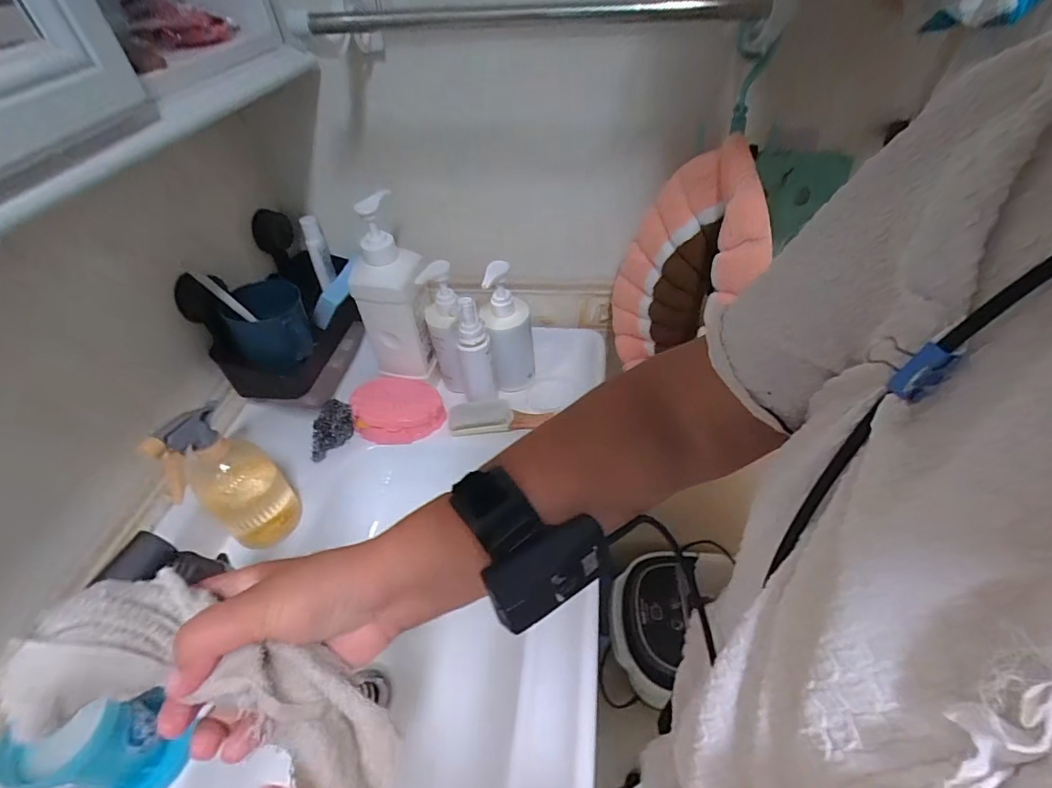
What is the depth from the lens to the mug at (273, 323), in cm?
59.3
